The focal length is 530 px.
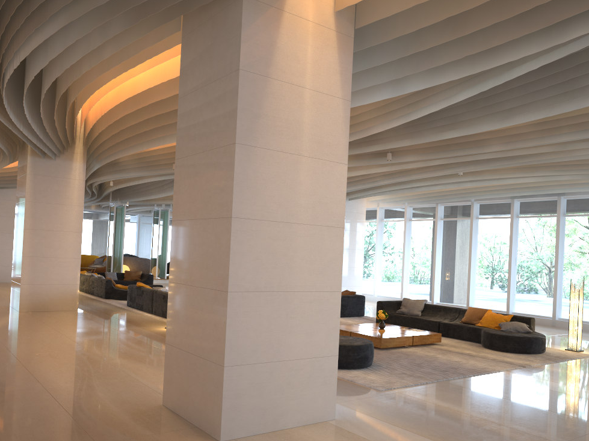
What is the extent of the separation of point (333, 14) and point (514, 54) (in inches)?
68.3

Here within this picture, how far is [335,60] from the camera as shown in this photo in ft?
17.0

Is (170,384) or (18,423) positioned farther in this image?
(170,384)

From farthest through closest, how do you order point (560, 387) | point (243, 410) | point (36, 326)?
1. point (36, 326)
2. point (560, 387)
3. point (243, 410)

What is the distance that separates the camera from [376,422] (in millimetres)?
5060

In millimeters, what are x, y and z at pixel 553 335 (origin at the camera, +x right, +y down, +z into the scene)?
(6050, 2689, 12105)

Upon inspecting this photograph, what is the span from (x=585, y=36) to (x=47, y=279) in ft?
38.8

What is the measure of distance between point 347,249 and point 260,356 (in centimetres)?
1344

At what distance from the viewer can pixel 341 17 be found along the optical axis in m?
5.25

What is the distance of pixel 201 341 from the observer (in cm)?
479

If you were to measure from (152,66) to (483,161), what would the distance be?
21.0 feet

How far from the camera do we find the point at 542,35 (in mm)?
4706

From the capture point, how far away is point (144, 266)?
26.4m

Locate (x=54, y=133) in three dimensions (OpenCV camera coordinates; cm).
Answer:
(-490, -176, 1124)

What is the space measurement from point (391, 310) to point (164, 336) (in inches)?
214

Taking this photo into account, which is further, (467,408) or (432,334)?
(432,334)

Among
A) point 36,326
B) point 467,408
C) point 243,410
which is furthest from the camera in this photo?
point 36,326

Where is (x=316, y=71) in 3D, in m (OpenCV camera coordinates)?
(0.21, -1.39, 5.06)

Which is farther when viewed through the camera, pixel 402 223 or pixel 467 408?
pixel 402 223

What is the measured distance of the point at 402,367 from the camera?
7.66m

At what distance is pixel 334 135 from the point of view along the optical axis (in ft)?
16.9

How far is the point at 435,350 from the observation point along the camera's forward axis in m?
9.25

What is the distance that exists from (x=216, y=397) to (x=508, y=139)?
21.1ft
